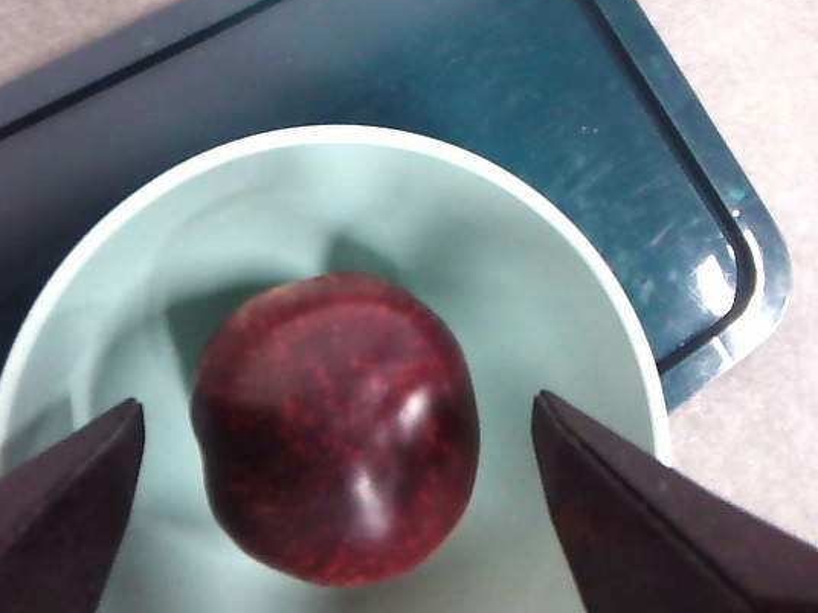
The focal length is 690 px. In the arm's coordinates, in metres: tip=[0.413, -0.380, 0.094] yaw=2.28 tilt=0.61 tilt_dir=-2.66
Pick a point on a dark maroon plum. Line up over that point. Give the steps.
Dark maroon plum: pixel (338, 426)
Where the gripper would land: (346, 414)
Gap right in the picture ≈ -0.003 m
Gap up in the picture ≈ -0.002 m
Picture right, in the arm's axes = (cos(yaw), sin(yaw)) = (cos(2.28), sin(2.28)) = (-0.651, 0.759)
Picture up, in the arm's axes = (-sin(yaw), cos(yaw)) = (-0.759, -0.651)
Move = gap right × picture right + gap up × picture up = -0.003 × (-0.651, 0.759) + (-0.002) × (-0.759, -0.651) = (0.003, -0.001) m
Goal = tip + move = (0.413, -0.380) + (0.003, -0.001) = (0.416, -0.381) m
Length of the move = √(0.003² + (-0.001)²) = 0.003 m
Lined up to begin with (within 0.02 m)? 0.003 < 0.02, so yes
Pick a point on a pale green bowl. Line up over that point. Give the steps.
Pale green bowl: pixel (559, 279)
Where the gripper would land: (346, 414)
Gap right in the picture ≈ 0.050 m
Gap up in the picture ≈ 0.029 m
Picture right, in the arm's axes = (cos(yaw), sin(yaw)) = (cos(2.28), sin(2.28)) = (-0.651, 0.759)
Picture up, in the arm's axes = (-sin(yaw), cos(yaw)) = (-0.759, -0.651)
Move = gap right × picture right + gap up × picture up = 0.050 × (-0.651, 0.759) + 0.029 × (-0.759, -0.651) = (-0.055, 0.019) m
Goal = tip + move = (0.413, -0.380) + (-0.055, 0.019) = (0.358, -0.361) m
Length of the move = √((-0.055)² + 0.019²) = 0.058 m
Lined up to begin with (within 0.02 m)? 0.058 ≥ 0.02, so no
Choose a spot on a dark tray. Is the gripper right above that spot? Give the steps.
Dark tray: pixel (452, 64)
Where the gripper would land: (346, 414)
Gap right in the picture ≈ 0.039 m
Gap up in the picture ≈ 0.098 m
Picture right, in the arm's axes = (cos(yaw), sin(yaw)) = (cos(2.28), sin(2.28)) = (-0.651, 0.759)
Picture up, in the arm's axes = (-sin(yaw), cos(yaw)) = (-0.759, -0.651)
Move = gap right × picture right + gap up × picture up = 0.039 × (-0.651, 0.759) + 0.098 × (-0.759, -0.651) = (-0.100, -0.034) m
Goal = tip + move = (0.413, -0.380) + (-0.100, -0.034) = (0.313, -0.414) m
Length of the move = √((-0.100)² + (-0.034)²) = 0.106 m
Lined up (within 0.02 m)? 0.106 ≥ 0.02, so no
